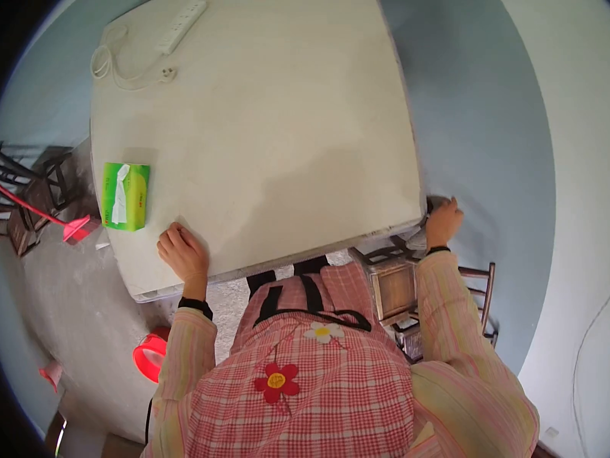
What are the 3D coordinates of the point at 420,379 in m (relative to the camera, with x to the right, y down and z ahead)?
(0.109, 0.149, 0.174)

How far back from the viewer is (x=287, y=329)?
27.6cm

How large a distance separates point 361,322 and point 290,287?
21.7 centimetres

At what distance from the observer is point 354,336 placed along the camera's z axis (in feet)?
0.829

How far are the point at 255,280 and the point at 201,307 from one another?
0.733m

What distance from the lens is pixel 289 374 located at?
200 mm

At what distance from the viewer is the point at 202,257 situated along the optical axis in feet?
1.496

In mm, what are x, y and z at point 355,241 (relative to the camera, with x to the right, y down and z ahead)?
(123, 30, 562)

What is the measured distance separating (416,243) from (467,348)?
0.427 metres

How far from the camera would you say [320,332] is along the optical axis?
0.857 feet

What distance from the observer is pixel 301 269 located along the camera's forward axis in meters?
0.848

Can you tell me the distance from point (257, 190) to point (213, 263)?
189 mm

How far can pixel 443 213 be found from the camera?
1.687ft

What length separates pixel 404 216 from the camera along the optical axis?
561mm

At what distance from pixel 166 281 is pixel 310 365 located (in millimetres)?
447

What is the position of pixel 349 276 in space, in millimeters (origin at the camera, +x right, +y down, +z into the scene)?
(108, 118, 562)

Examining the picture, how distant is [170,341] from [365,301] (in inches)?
15.42

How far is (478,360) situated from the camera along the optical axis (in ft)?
0.561
